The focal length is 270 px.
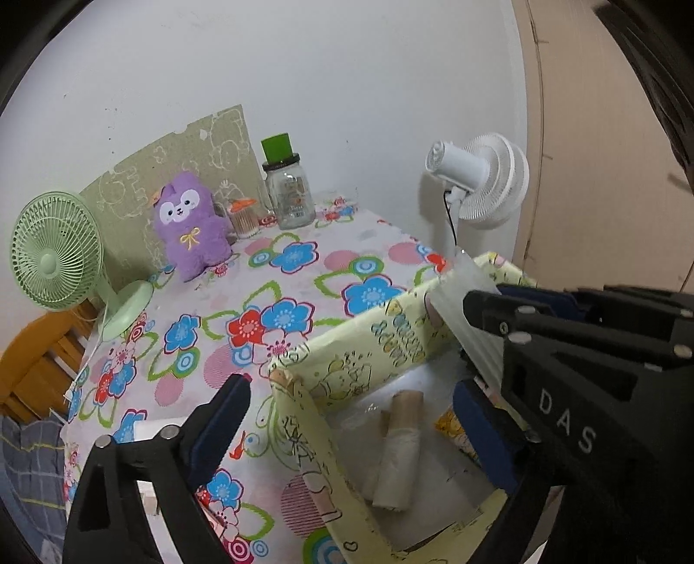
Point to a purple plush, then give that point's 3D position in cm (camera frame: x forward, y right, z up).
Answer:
(191, 226), at (41.7, -29.4, 14.2)

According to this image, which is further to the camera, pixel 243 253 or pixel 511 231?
pixel 511 231

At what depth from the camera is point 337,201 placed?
22.60 inches

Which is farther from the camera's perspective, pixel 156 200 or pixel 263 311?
pixel 156 200

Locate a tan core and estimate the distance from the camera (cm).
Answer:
(397, 452), 16.9 cm

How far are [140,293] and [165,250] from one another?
0.132 metres

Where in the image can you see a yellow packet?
[456, 429]

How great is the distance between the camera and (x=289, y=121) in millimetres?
489

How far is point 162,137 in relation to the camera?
373 millimetres

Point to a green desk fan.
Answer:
[57,256]

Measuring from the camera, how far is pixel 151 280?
1.621ft

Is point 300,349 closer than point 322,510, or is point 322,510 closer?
point 322,510

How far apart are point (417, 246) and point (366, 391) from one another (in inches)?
10.23

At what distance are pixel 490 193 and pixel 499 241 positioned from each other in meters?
0.654

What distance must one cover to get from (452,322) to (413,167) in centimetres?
69.3

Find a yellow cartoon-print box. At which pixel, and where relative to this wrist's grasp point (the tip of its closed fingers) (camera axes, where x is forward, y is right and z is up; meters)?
[369, 342], offset (0.047, 0.013, 0.008)

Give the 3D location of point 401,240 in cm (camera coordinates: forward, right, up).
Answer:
(41.0, 8.2, 9.9)

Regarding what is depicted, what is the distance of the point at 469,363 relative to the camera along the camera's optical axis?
0.209 metres

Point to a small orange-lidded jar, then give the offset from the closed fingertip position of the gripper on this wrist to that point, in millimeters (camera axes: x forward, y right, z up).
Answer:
[243, 217], offset (364, -217, 210)

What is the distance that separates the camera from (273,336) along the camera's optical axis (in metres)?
0.306

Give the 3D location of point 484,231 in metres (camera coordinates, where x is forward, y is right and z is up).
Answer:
(1.022, 0.579, 0.308)

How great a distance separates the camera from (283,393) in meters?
0.139

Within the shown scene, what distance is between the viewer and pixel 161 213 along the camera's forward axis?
1.335 feet
